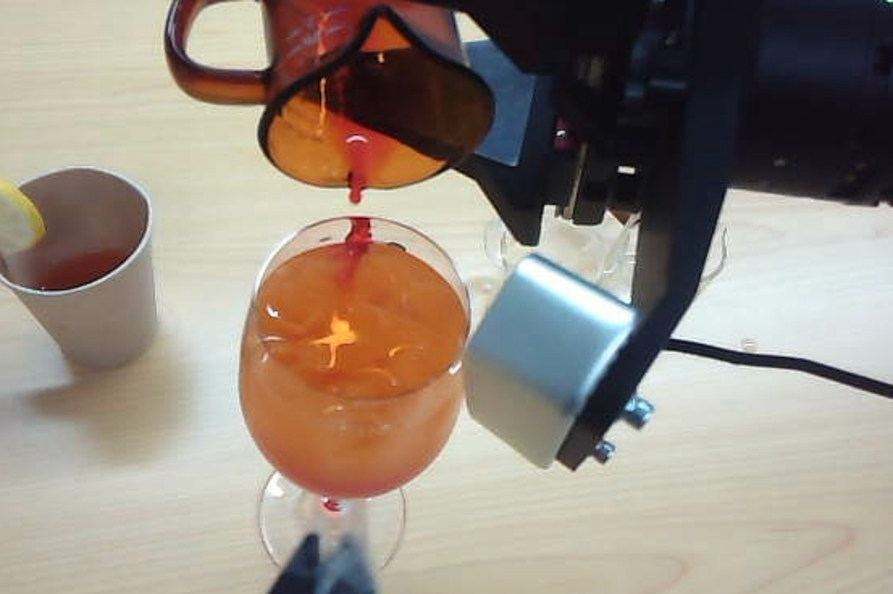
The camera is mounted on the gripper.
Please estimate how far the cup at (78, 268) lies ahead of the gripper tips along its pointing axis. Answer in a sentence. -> Along where the gripper points, the separation between its tips and the cup at (78, 268) is 29cm.
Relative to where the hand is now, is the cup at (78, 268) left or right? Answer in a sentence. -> To line up with the cup at (78, 268), the gripper must shift left.
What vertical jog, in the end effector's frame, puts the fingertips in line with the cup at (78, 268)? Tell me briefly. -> It's 11cm down in the gripper's frame.
